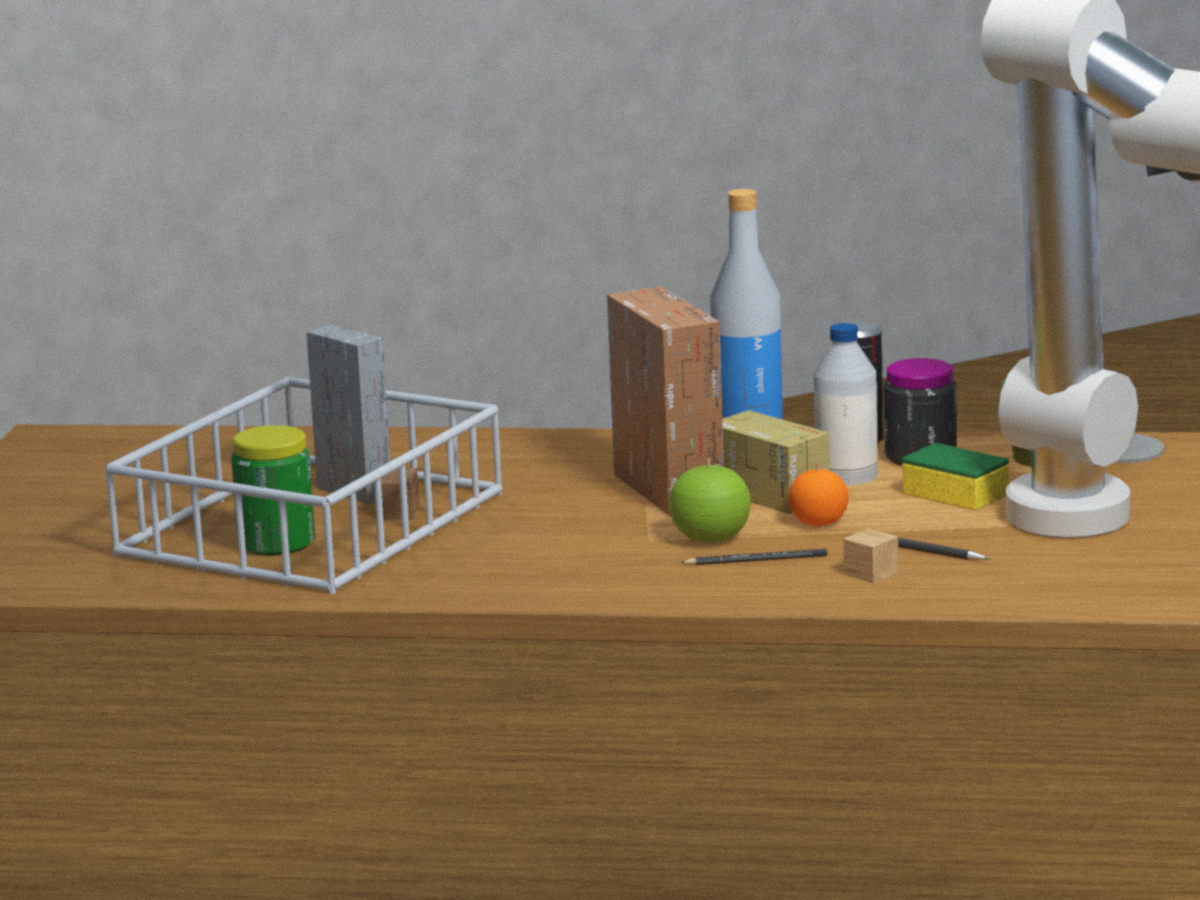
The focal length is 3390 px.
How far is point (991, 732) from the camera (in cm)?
533.5
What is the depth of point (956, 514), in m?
3.544
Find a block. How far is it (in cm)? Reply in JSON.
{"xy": [393, 494], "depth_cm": 358.8}
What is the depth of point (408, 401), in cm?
368.1
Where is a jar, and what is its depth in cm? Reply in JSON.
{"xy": [919, 406], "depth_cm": 366.1}
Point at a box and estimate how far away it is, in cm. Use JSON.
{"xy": [771, 455], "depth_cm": 356.2}
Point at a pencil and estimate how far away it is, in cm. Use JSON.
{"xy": [757, 557], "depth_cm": 343.1}
